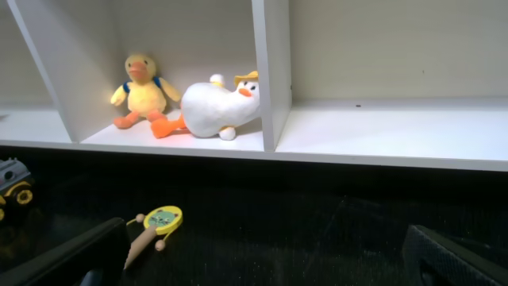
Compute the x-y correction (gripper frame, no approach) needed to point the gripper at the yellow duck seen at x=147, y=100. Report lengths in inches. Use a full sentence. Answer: To center the yellow duck seen at x=147, y=100 on the tool axis, the gripper moves 7.4 inches left and 2.8 inches down.
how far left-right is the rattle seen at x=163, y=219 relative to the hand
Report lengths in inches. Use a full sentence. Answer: The left/right displacement of the rattle seen at x=163, y=219 relative to the tool tip is 4.8 inches left.
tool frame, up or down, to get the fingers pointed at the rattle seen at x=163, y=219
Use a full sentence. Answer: To aim directly at the rattle seen at x=163, y=219, the end effector must shift, in its own frame, down.
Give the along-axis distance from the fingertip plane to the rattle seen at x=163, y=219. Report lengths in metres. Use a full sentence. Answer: Projected onto the approach axis, the distance from the fingertips to the rattle seen at x=163, y=219 comes to 0.178 metres.
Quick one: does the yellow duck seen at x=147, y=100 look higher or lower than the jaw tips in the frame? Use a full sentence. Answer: The yellow duck seen at x=147, y=100 is higher in the frame.
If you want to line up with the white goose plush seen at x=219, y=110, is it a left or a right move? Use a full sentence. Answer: To bring the tool in line with the white goose plush seen at x=219, y=110, nudge it left.
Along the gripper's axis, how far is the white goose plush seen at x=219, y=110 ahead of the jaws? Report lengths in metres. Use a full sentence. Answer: Moving straight along its axis, the tool tip reaches the level of the white goose plush seen at x=219, y=110 after 0.250 metres.
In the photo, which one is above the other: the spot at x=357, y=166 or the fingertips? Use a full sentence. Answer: The spot at x=357, y=166 appears above the fingertips in the photo.
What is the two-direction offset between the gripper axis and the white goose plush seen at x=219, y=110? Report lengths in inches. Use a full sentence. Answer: Aligning the claw with the white goose plush seen at x=219, y=110 in the gripper's own frame takes 1.9 inches left and 1.9 inches down.
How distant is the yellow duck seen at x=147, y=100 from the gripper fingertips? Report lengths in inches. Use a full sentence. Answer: Right now, the yellow duck seen at x=147, y=100 is 16.1 inches from the gripper tips.
